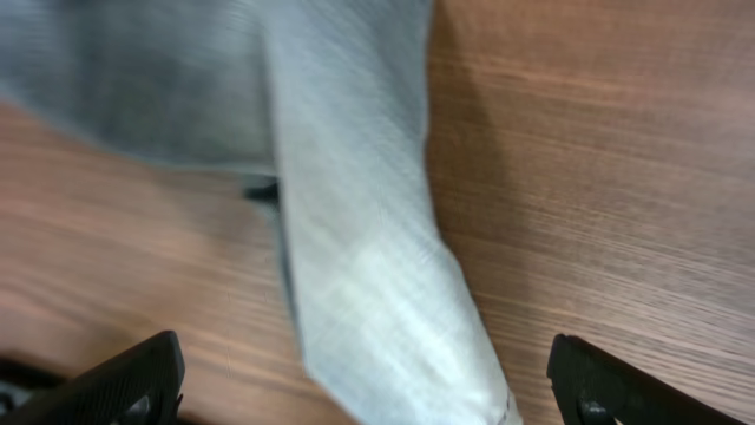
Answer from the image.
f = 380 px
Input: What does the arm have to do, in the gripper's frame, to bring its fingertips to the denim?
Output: 1 inch left, then 1 inch up, then 4 inches forward.
